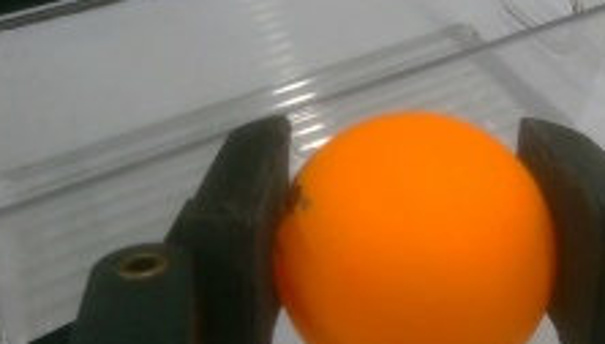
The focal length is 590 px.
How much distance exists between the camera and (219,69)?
276 millimetres

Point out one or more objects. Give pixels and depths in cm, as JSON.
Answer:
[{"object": "orange ball", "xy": [415, 252], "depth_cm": 6.5}]

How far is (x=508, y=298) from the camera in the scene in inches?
2.68

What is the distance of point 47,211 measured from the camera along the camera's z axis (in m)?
0.17

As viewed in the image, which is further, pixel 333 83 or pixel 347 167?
pixel 333 83

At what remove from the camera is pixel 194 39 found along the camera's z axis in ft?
0.85

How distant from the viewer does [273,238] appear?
0.255 ft

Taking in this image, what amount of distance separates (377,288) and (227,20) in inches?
8.31

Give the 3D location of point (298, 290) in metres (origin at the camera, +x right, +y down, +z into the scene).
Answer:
(0.000, 0.014, 0.075)

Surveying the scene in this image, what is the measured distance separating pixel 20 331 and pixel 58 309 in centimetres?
1.3

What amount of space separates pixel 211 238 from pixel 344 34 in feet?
0.78

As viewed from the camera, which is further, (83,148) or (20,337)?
(83,148)

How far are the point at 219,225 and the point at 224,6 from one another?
7.93 inches

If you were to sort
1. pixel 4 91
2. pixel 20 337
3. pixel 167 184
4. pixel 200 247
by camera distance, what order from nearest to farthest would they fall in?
1. pixel 200 247
2. pixel 167 184
3. pixel 20 337
4. pixel 4 91

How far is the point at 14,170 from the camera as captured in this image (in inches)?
10.64

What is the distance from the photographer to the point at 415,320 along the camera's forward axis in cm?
6.7

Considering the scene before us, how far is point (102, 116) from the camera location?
269 millimetres

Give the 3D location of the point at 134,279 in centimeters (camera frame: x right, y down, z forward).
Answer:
(-1.7, 1.1, 6.4)
